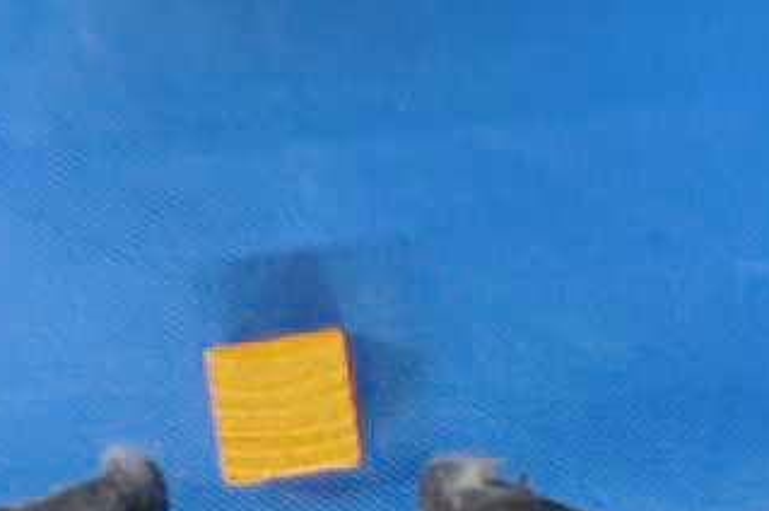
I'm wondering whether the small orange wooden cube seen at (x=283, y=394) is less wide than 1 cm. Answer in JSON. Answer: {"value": false}
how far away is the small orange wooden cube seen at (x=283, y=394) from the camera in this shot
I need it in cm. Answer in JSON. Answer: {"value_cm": 27.7}
